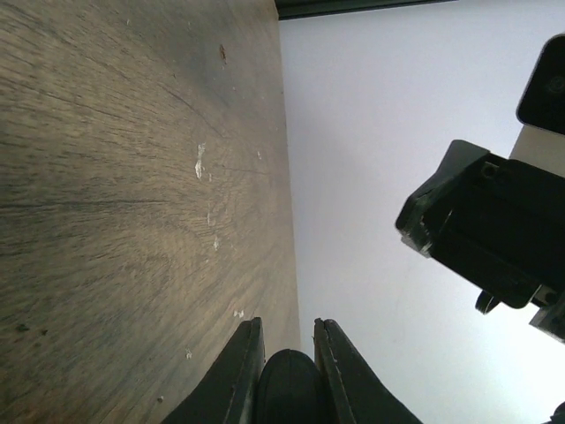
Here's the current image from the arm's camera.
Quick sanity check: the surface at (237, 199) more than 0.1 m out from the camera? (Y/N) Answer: Y
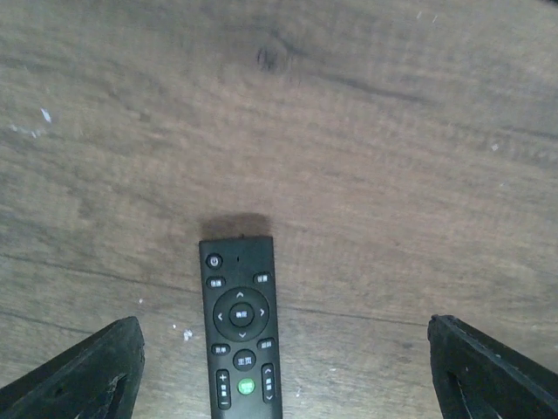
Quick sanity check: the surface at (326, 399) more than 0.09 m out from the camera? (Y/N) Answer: Y
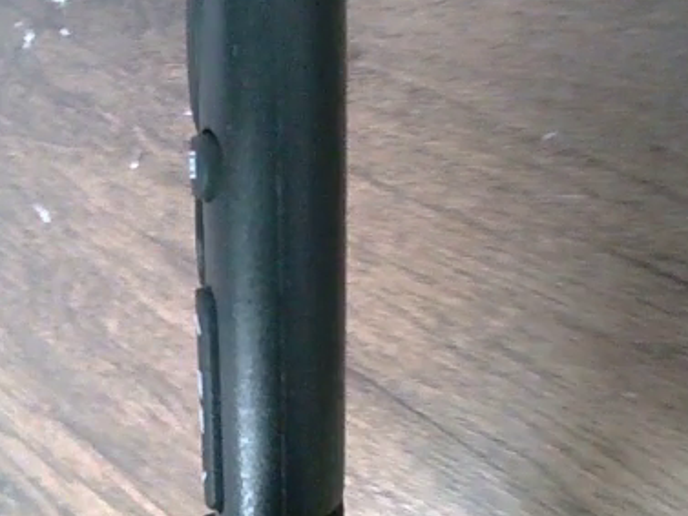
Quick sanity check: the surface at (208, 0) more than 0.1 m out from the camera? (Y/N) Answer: N
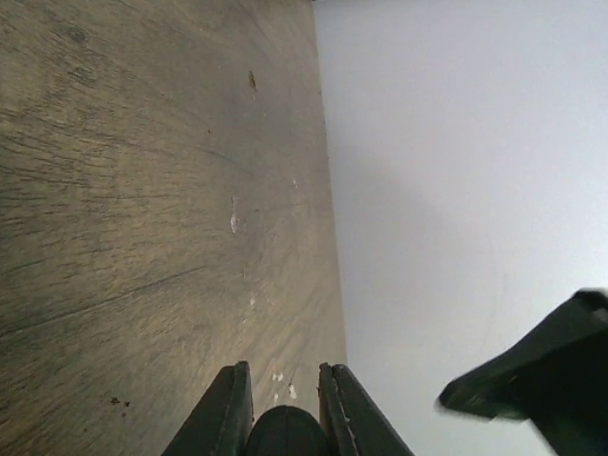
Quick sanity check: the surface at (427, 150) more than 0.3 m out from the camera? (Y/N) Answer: Y
